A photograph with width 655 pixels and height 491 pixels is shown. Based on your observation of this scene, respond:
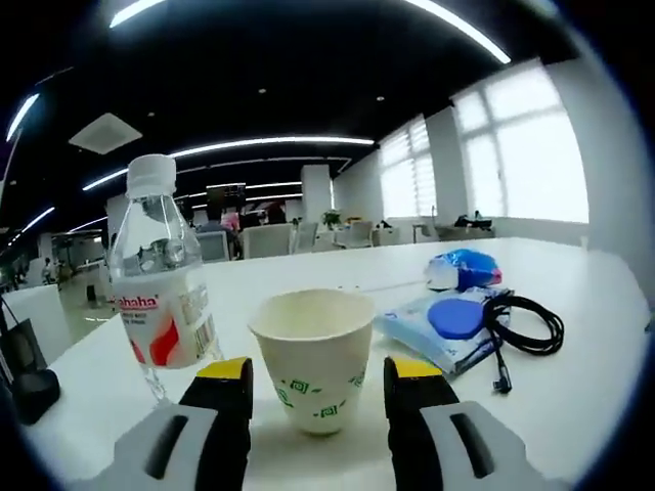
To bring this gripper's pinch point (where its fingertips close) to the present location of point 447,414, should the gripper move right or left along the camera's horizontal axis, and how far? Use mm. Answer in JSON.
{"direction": "right", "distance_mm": 44}

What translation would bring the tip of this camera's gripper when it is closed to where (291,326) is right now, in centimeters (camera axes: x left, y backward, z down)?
(2.0, -1.1, -0.6)

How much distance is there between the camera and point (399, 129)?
12.253 feet

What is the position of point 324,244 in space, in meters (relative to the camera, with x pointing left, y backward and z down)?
(0.001, -3.151, -0.197)

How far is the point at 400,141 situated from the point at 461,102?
5.973 feet

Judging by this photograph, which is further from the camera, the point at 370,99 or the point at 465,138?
the point at 370,99

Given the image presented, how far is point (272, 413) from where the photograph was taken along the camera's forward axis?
5.06 inches

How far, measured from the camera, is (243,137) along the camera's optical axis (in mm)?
3719

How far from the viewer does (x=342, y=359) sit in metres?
0.09

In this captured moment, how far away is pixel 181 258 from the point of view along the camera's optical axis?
0.09 m

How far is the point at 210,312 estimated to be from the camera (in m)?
0.12

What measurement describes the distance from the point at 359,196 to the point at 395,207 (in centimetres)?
170.7

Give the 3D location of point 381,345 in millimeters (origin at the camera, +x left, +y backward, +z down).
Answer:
(-62, -219, 96)

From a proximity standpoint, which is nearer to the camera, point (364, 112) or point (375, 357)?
point (375, 357)

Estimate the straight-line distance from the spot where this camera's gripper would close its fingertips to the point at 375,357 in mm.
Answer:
103

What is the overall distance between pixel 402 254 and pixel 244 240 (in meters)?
1.43

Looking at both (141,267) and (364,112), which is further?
(364,112)

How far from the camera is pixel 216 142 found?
3.60 metres

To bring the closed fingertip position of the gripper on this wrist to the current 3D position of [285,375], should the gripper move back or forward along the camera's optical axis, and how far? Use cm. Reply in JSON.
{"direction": "back", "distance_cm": 3.1}

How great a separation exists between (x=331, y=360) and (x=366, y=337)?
0.02 meters

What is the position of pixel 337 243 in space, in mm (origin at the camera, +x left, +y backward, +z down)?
(-181, -3205, -216)

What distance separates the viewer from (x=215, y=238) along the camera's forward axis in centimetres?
214.2

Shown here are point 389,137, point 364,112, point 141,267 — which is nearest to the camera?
point 141,267

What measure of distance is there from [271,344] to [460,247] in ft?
3.31

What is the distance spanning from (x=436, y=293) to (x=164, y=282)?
0.40 m

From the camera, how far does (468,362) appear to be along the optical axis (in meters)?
0.15

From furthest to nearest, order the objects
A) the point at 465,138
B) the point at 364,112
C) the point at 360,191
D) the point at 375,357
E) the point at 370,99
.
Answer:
the point at 360,191 → the point at 364,112 → the point at 370,99 → the point at 465,138 → the point at 375,357
